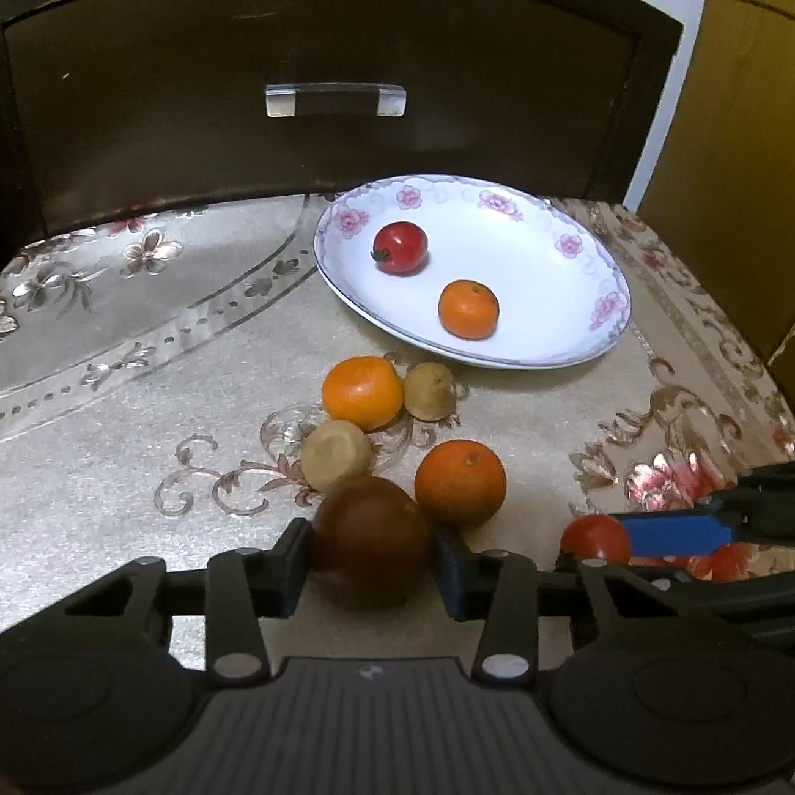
(1) Give me the width of the small orange at column 459, row 481, please.
Options: 12.6 inches | 2.8 inches | 1.4 inches | 6.0 inches
Solution: 1.4 inches
(2) Which one is closer up, the white floral plate at column 558, row 285 or the orange fruit at column 361, row 390?
Options: the orange fruit | the white floral plate
Solution: the orange fruit
